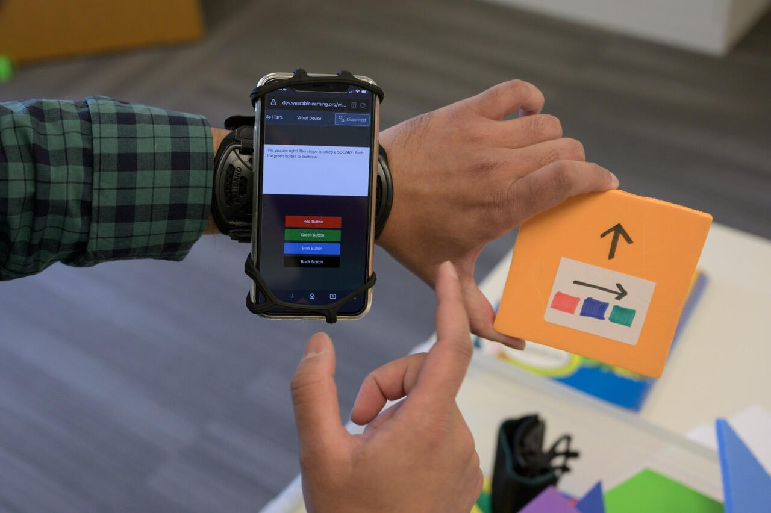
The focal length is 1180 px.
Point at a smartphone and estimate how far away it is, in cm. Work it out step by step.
Position in the image: (316, 193)
Endpoints: (314, 318), (318, 76)
Size in the image = √((318 - 314)² + (318 - 76)²) = 242 px
Physical size ≈ 15.1 cm
Distance from the camera = focal length · physical size / size in the image = 1180 · 15.1 / 242 = 73.6 cm
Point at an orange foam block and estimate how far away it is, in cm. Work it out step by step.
Position in the image: (605, 278)
Endpoints: (495, 320), (706, 236)
Size in the image = √((706 - 495)² + (320 - 236)²) = 227 px
Physical size ≈ 13.7 cm
Distance from the camera = focal length · physical size / size in the image = 1180 · 13.7 / 227 = 71.2 cm
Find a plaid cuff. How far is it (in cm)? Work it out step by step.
Position in the image: (147, 181)
Endpoints: (141, 256), (152, 107)
Size in the image = √((152 - 141)² + (256 - 107)²) = 149 px
Physical size ≈ 9.5 cm
Distance from the camera = focal length · physical size / size in the image = 1180 · 9.5 / 149 = 75.2 cm
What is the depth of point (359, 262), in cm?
74.3
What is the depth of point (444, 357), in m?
0.609
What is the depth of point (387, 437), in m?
0.600
